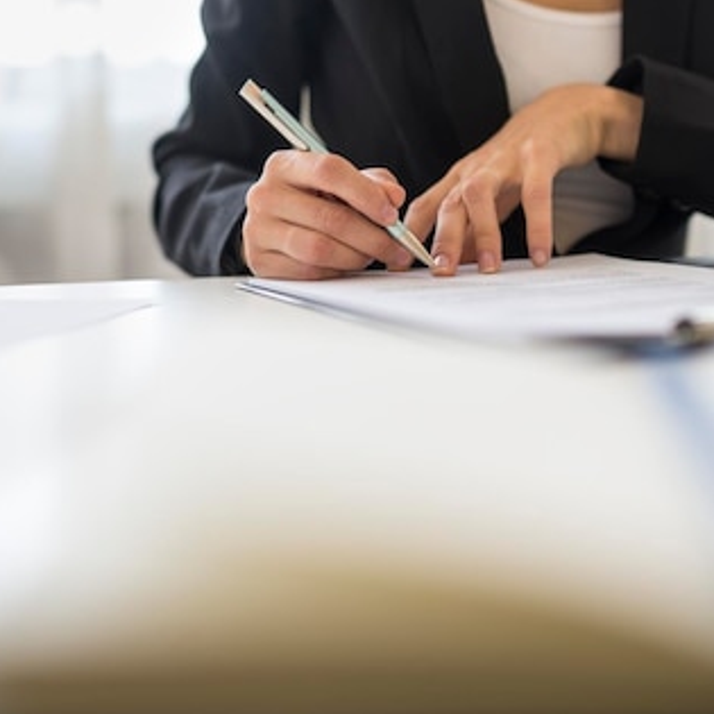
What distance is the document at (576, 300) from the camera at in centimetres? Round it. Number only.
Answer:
78
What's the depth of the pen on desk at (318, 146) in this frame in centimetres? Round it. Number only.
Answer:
90
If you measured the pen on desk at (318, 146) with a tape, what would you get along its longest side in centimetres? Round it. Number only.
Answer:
13
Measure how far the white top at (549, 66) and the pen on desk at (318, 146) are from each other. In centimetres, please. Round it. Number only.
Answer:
36
